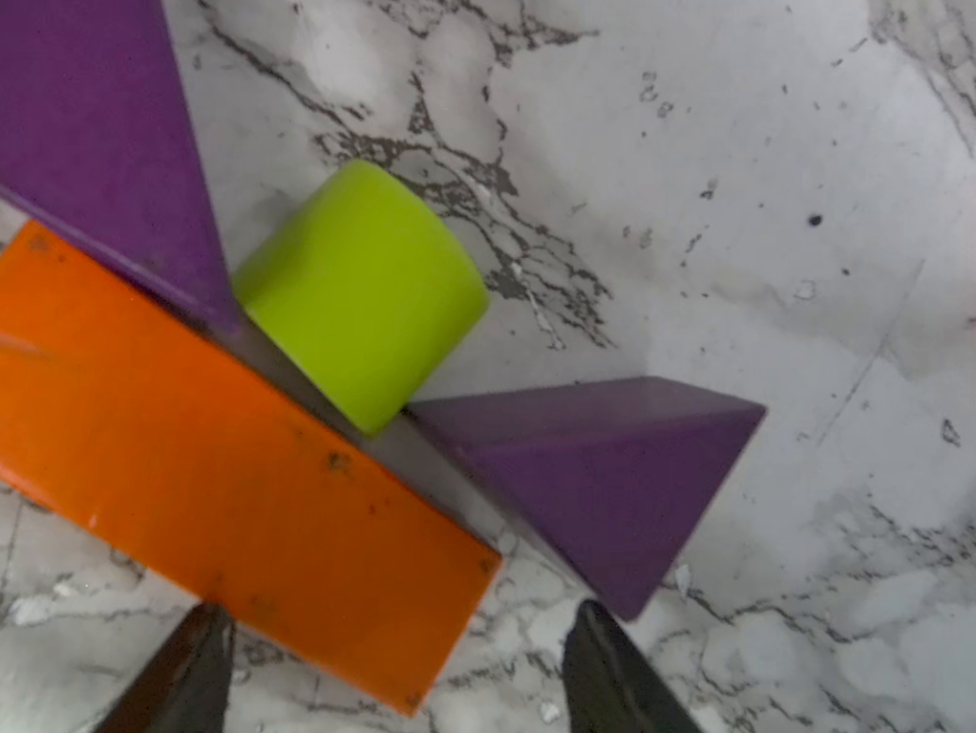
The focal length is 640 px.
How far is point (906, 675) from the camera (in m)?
0.165
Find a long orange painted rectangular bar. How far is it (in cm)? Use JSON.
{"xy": [194, 458], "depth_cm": 9.0}
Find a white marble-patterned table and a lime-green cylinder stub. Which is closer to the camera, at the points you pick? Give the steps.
White marble-patterned table: at (748, 21), depth ≈ 14.0 cm
Lime-green cylinder stub: at (362, 294), depth ≈ 9.7 cm
Comparison: 9.7 < 14.0
Closer to the camera: lime-green cylinder stub
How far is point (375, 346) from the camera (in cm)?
9.8
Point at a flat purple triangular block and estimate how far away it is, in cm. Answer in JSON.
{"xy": [72, 72], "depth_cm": 7.2}
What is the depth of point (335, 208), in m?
0.100
